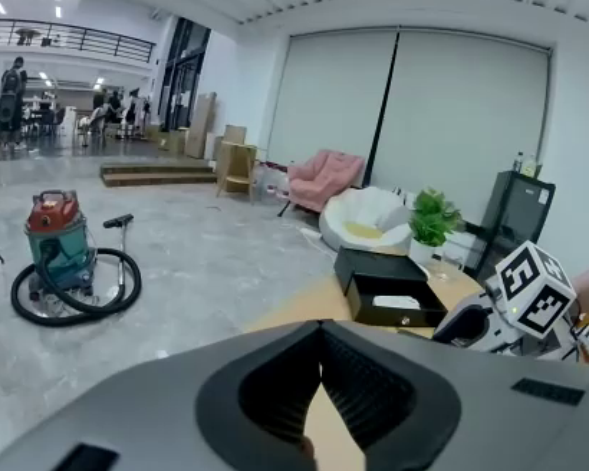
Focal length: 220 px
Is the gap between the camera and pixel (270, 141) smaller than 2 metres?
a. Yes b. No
b. No

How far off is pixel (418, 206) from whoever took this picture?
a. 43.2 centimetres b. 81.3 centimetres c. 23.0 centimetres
b. 81.3 centimetres

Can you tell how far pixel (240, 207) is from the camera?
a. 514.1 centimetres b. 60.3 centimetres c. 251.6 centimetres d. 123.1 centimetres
c. 251.6 centimetres

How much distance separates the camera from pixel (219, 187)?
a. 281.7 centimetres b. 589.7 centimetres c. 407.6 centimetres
a. 281.7 centimetres

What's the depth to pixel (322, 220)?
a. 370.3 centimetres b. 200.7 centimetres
b. 200.7 centimetres

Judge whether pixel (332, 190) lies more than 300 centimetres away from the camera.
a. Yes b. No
b. No

